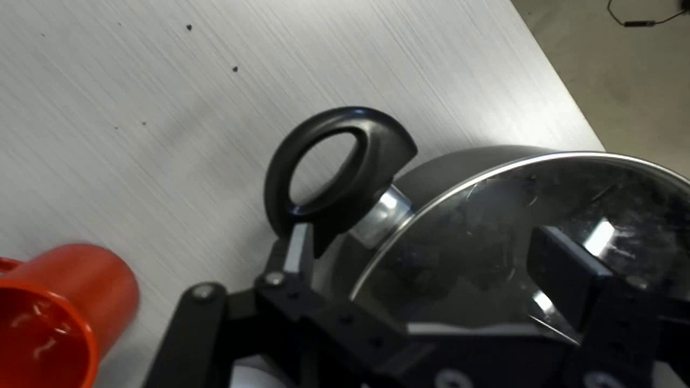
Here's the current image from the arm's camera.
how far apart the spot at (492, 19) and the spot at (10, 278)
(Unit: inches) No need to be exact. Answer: Approximately 14 inches.
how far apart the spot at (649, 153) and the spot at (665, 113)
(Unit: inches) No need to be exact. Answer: Approximately 5 inches.
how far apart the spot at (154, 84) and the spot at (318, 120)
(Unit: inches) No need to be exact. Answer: Approximately 6 inches.
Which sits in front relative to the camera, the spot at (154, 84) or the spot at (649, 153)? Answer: Looks like the spot at (154, 84).
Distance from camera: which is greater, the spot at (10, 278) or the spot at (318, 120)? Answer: The spot at (10, 278).
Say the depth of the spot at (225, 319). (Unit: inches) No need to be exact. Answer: It's 4 inches away.
